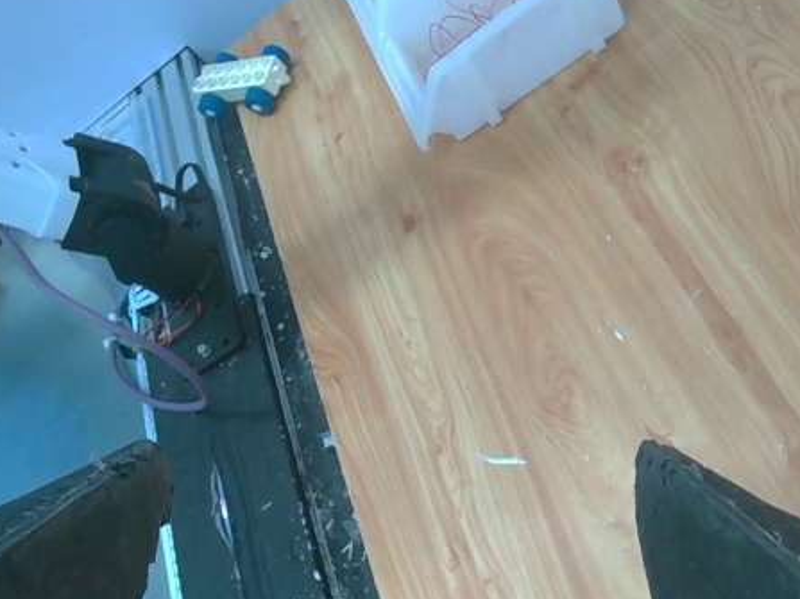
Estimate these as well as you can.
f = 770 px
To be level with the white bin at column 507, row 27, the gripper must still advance 42.2 cm.
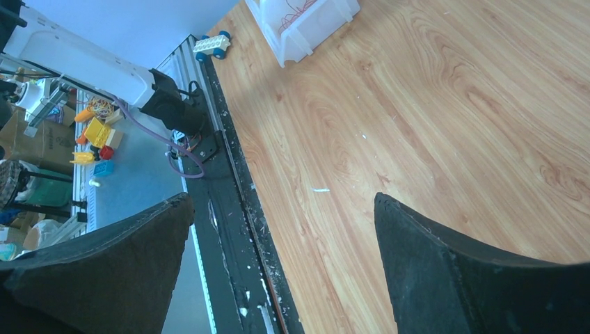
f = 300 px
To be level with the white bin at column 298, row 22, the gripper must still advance 41.4 cm.
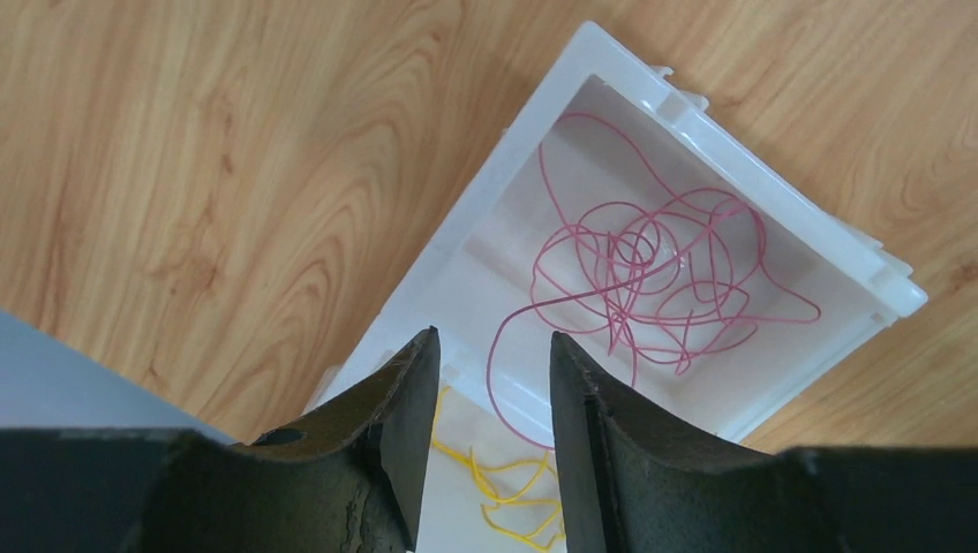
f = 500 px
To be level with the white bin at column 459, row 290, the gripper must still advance 8.1 cm.
